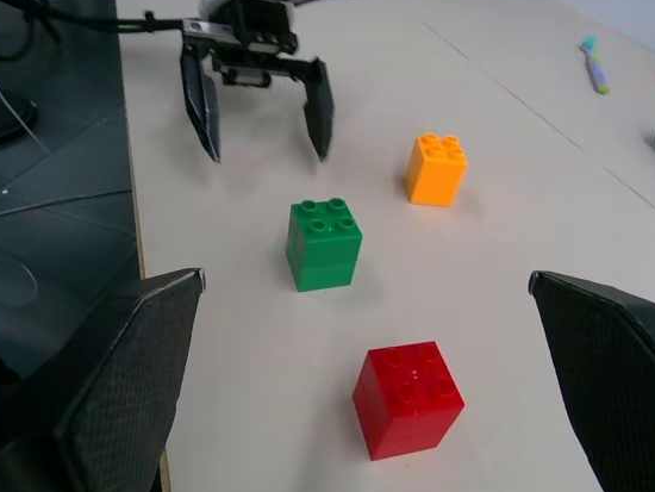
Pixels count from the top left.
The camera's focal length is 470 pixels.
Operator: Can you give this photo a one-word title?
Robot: Blocks
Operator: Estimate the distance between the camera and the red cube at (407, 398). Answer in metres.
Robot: 0.176 metres
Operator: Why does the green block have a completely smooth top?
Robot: Its top isn't smooth; it has raised round studs.
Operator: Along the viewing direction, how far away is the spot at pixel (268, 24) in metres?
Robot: 0.307 metres
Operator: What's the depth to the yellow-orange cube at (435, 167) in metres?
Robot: 0.310 metres
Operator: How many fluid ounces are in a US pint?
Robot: There are 16 US fluid ounces in a US pint.
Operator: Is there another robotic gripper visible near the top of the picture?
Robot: Yes, there is.
